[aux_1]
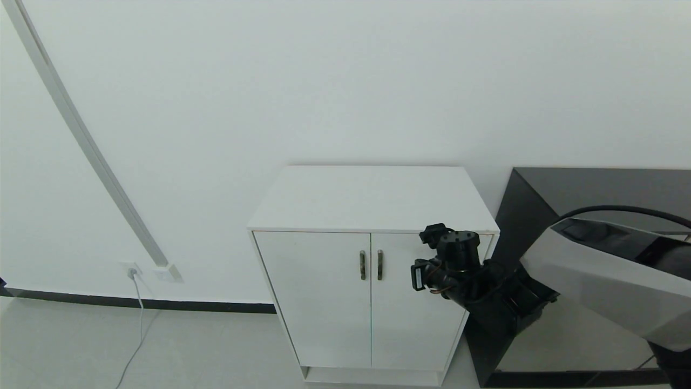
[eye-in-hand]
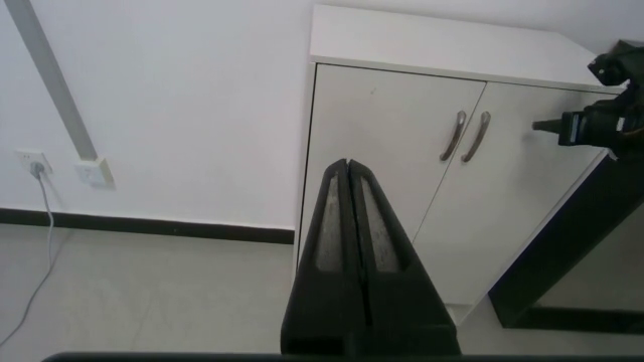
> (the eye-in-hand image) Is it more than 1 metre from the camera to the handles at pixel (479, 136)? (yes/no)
no
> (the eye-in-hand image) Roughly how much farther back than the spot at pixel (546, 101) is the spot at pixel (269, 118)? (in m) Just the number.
0.316
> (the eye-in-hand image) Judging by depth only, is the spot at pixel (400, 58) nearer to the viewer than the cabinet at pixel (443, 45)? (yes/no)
yes
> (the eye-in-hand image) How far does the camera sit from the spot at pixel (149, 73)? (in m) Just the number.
0.716
